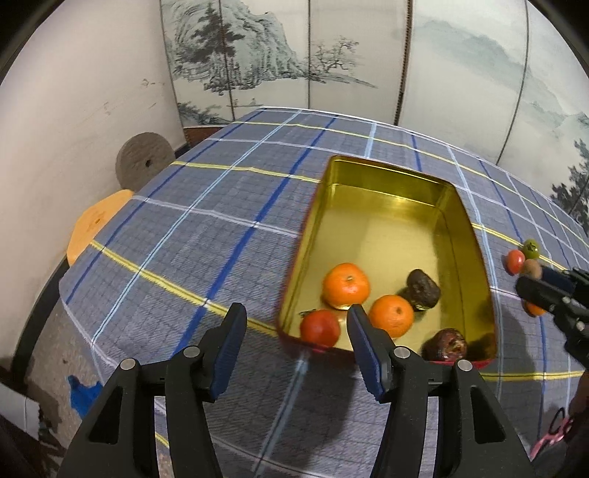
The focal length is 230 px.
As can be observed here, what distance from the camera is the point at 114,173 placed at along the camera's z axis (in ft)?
3.44

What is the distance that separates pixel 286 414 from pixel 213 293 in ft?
0.42

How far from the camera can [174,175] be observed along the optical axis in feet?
1.13

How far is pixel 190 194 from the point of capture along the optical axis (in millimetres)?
307

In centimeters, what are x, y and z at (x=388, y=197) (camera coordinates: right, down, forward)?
(13.1, -7.2, 29.2)

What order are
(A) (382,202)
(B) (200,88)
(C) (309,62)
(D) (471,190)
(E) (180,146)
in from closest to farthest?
1. (A) (382,202)
2. (D) (471,190)
3. (C) (309,62)
4. (B) (200,88)
5. (E) (180,146)

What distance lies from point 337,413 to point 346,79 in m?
1.10

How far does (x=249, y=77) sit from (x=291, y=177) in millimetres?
1103

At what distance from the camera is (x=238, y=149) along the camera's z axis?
0.39m

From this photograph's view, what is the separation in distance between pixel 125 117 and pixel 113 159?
29.1cm

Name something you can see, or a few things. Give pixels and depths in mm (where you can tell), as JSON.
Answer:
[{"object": "orange stool", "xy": [97, 224]}, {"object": "gold tin", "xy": [390, 173], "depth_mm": 269}, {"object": "red fruit", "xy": [319, 328], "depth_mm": 154}, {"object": "grey disc", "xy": [144, 160], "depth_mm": 1170}]

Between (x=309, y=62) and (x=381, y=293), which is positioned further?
(x=309, y=62)

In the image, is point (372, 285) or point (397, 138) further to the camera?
point (397, 138)

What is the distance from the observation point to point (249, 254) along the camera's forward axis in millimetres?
234

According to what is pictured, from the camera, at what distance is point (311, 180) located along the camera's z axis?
318 millimetres

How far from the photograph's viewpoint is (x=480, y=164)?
16.01 inches

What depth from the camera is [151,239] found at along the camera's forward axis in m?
0.25

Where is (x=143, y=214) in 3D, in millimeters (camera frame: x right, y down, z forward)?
(-230, -52, 283)
